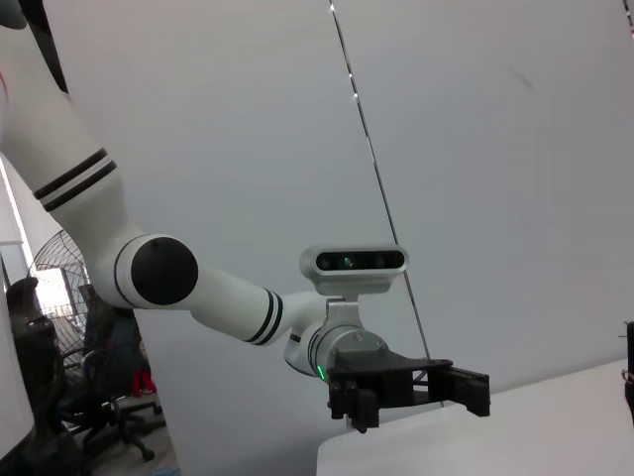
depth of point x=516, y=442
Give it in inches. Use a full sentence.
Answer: Point x=516, y=442 has a depth from the camera of 28.4 inches.
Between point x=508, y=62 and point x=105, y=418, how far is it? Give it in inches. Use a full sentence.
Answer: Measured point to point, point x=105, y=418 and point x=508, y=62 are 148.2 inches apart.
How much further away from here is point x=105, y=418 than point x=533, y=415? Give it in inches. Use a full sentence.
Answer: Taking point x=533, y=415 as the reference, point x=105, y=418 is farther away by 123.4 inches.
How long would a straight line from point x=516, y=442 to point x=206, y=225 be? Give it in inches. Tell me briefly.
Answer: Straight-line distance, point x=516, y=442 to point x=206, y=225: 20.0 inches.
